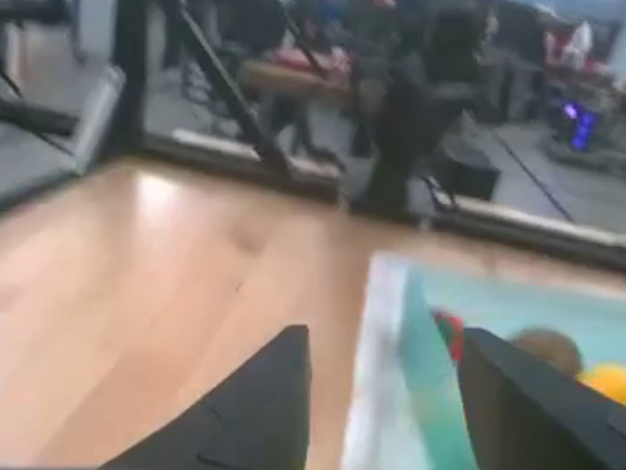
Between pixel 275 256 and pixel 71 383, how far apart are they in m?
0.248

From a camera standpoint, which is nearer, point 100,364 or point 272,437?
point 272,437

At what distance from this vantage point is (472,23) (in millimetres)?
548

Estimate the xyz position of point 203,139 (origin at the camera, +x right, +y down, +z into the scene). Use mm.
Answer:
(-147, -128, 776)

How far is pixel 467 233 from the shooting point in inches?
28.65

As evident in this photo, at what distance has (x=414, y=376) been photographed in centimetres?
37.3

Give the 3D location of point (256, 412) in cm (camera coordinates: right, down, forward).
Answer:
(-0.7, 2.2, 7.0)

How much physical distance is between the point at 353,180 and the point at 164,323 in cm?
40.0

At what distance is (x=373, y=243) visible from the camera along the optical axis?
62.2 cm

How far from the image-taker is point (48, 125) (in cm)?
75.4

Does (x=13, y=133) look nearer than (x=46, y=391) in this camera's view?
No

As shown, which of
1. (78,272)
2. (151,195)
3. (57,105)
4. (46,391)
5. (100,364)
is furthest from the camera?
(57,105)

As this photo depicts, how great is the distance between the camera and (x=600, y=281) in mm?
662

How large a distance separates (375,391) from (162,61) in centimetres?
53.5

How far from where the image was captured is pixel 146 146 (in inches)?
30.34

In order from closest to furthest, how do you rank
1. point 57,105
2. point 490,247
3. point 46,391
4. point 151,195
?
1. point 46,391
2. point 151,195
3. point 490,247
4. point 57,105

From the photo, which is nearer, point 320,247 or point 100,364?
point 100,364

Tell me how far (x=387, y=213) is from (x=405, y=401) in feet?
1.240

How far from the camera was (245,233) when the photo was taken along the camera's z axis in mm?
580

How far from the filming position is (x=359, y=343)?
1.378ft

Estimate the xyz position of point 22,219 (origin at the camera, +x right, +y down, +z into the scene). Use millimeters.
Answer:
(-256, -14, 506)

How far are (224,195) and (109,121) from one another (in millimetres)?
202

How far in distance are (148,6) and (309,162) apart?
27.2 centimetres
